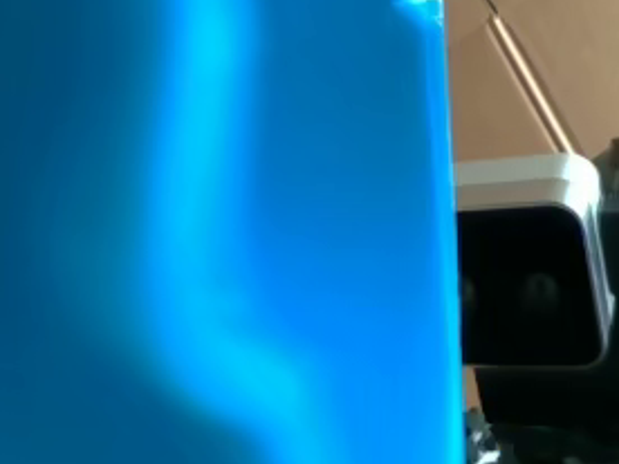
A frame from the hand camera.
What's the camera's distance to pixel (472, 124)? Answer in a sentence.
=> From the viewpoint of this photo, pixel (472, 124) is 82.4 centimeters away.
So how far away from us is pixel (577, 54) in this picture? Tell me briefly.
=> Pixel (577, 54) sits 76.6 centimeters from the camera.
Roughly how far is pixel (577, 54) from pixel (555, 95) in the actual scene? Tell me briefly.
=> Straight-line distance, pixel (577, 54) to pixel (555, 95): 5.1 centimeters.
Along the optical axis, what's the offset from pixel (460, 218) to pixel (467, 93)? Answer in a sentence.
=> The distance from the camera to pixel (467, 93) minus the distance to pixel (460, 218) comes out to 67.2 centimeters.
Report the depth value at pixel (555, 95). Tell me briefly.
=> Pixel (555, 95) has a depth from the camera of 78.3 centimeters.
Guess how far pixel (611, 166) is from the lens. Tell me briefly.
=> Along the camera's viewing axis, pixel (611, 166) is 15.0 centimeters out.
